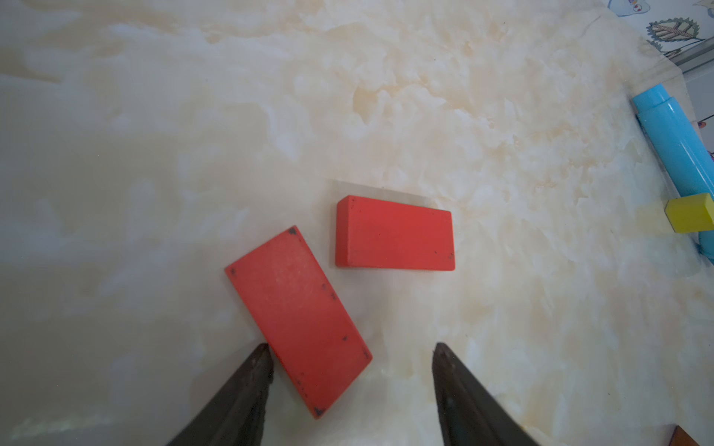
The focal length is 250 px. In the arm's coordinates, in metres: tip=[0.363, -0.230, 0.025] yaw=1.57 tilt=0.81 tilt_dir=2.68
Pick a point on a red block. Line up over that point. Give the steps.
Red block: at (283, 288)
Spot straight below the gripper: (351, 357)
Gap right in the picture ≈ -0.027 m
Gap up in the picture ≈ 0.024 m
Picture right, in the arm's axes = (cos(yaw), sin(yaw)) = (cos(1.57), sin(1.57)) = (0.001, 1.000)
Picture up, in the arm's axes = (-sin(yaw), cos(yaw)) = (-1.000, 0.001)
Move = gap right × picture right + gap up × picture up = -0.027 × (0.001, 1.000) + 0.024 × (-1.000, 0.001) = (-0.024, -0.027) m
Target = tip + move = (0.363, -0.230) + (-0.024, -0.027) = (0.339, -0.257) m
Distance to move = √((-0.024)² + (-0.027)²) = 0.036 m
Lined up to begin with (within 0.02 m)? 0.036 ≥ 0.02, so no
